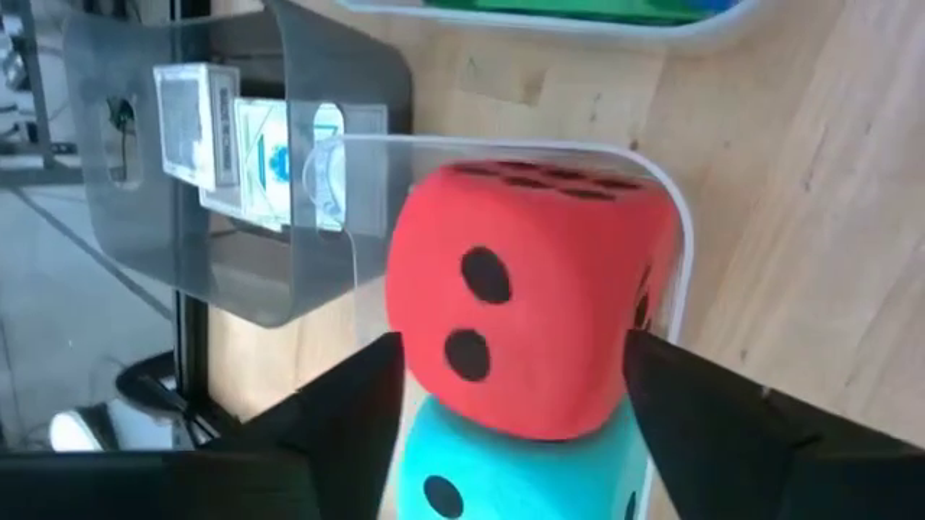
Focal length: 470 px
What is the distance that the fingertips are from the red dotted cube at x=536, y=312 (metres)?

0.023 metres.

